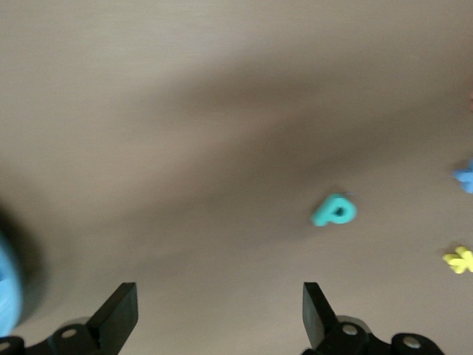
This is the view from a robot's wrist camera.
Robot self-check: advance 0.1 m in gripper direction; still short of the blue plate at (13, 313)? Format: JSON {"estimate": false}
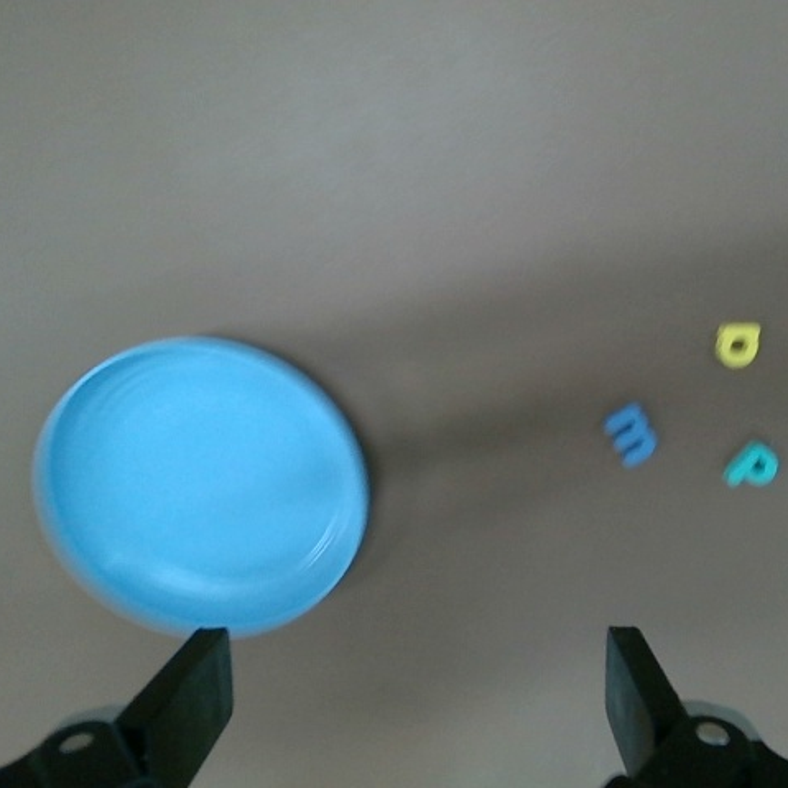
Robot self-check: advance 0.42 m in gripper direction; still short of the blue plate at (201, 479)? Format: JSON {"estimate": false}
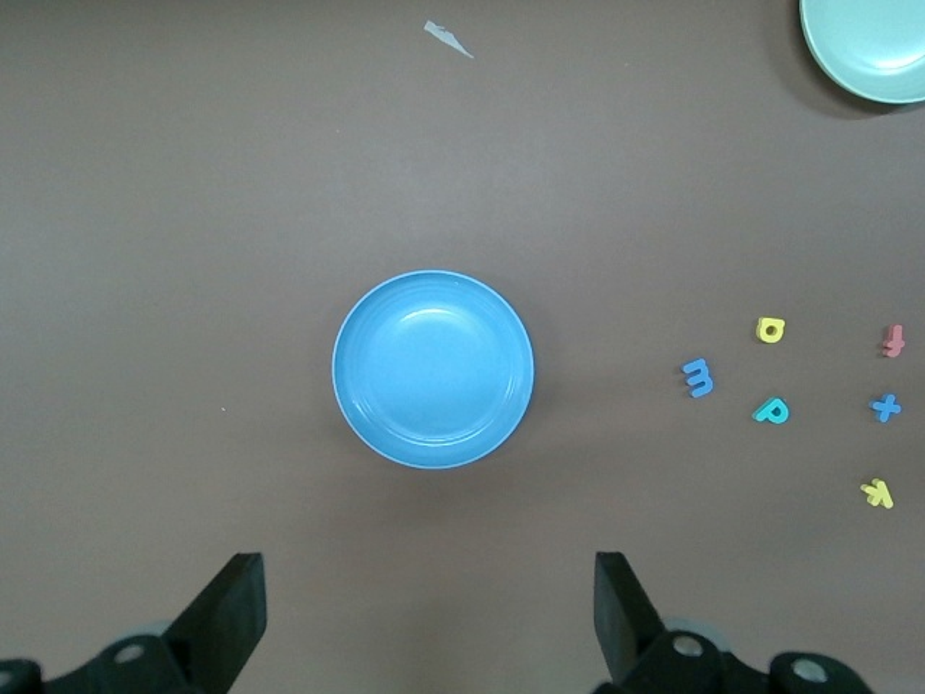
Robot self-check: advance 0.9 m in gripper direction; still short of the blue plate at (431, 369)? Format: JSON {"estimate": false}
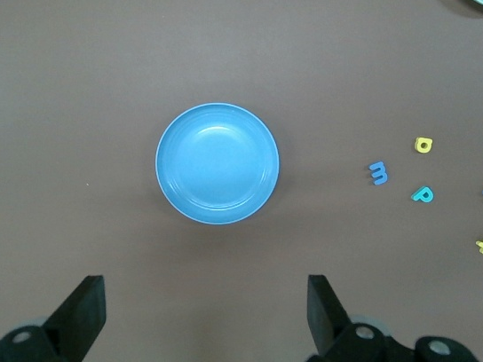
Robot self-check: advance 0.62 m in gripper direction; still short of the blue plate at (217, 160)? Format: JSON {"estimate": false}
